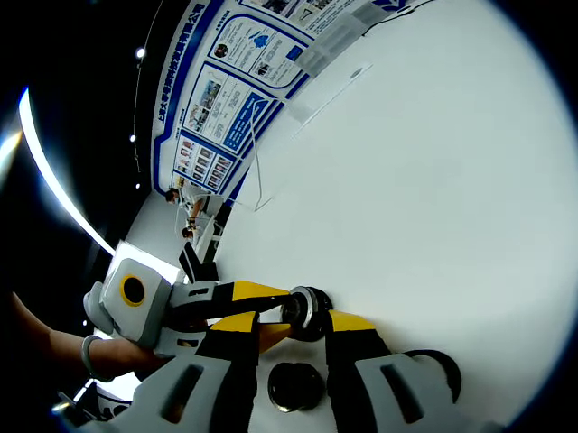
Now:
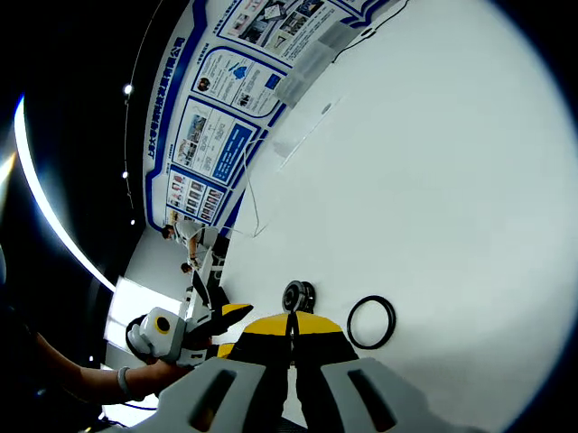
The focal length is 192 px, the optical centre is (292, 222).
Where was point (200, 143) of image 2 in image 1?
[212, 110]
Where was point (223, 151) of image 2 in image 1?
[236, 119]
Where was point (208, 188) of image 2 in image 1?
[217, 155]
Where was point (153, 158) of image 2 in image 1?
[163, 122]
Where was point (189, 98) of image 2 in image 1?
[204, 64]
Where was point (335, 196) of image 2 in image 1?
[369, 170]
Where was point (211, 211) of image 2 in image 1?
[219, 179]
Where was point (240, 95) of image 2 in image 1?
[259, 63]
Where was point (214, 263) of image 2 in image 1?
[215, 233]
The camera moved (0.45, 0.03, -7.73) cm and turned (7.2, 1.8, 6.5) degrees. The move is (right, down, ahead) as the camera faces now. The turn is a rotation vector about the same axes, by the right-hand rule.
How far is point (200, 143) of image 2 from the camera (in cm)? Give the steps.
Match in image 1: (212, 110)
Lens distortion: too large to triangulate
Depth ≈ 225.5 cm
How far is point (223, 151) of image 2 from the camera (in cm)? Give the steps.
Match in image 1: (236, 119)
Lens distortion: too large to triangulate
Depth ≈ 237.1 cm
